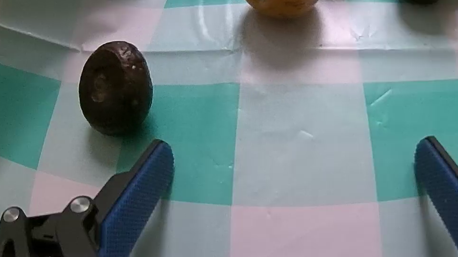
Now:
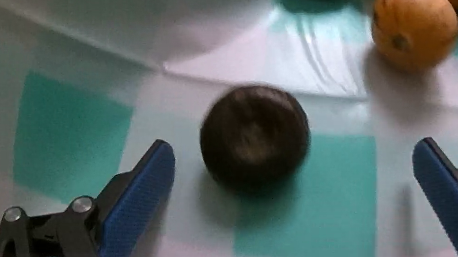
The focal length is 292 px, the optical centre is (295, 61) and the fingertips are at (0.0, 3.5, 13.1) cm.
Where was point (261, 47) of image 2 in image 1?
[156, 20]
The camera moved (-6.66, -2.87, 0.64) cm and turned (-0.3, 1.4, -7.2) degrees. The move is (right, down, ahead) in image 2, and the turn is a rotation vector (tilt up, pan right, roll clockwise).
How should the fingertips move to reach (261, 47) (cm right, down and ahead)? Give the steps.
In image 1: (156, 20)
Lens distortion: too large to triangulate
Depth ≈ 15.3 cm
Right of the camera = (x - centre x) · depth / focal length = (261 - 295) · 15.3 / 292 = -1.8 cm
Down from the camera = (y - centre y) · depth / focal length = (47 - 61) · 15.3 / 292 = -0.7 cm
Offset = (right, down, depth) - fingertips = (-1.8, -0.7, 15.3) - (0.0, 3.5, 13.1) = (-1.8, -4.2, 2.2) cm
Between the fingers? no
